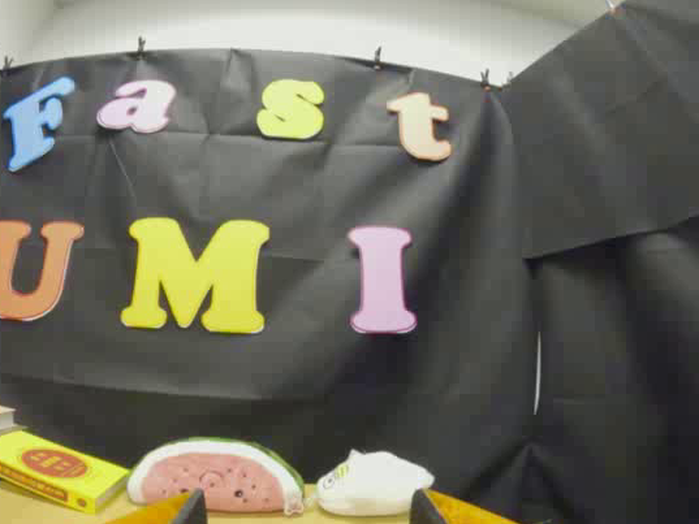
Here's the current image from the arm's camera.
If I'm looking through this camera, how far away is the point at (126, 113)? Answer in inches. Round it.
Its depth is about 42 inches.
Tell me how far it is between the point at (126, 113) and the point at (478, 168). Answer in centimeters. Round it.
Best guess: 108 centimeters.
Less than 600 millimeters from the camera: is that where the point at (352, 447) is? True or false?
False.
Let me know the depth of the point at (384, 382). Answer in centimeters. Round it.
100 centimeters or so.
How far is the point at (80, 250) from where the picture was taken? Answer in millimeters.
About 949 millimeters.
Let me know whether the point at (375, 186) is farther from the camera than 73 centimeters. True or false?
True.
